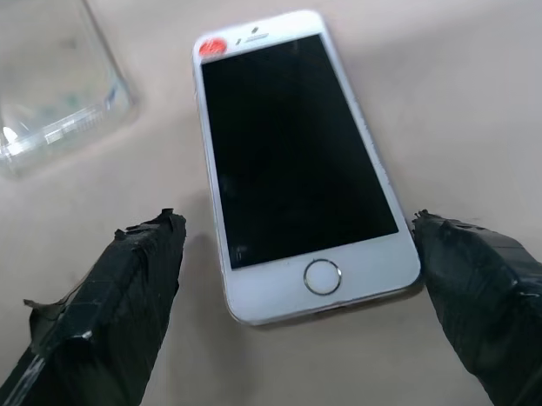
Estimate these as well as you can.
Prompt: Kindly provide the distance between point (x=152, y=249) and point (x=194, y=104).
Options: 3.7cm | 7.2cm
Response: 7.2cm

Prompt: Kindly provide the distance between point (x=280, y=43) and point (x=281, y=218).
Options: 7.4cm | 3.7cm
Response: 7.4cm

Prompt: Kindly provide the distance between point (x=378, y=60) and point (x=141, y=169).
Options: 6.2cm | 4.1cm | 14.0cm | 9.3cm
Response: 9.3cm

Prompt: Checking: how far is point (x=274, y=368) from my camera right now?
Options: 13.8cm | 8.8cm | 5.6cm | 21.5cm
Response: 8.8cm

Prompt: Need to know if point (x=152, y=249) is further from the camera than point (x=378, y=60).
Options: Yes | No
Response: No

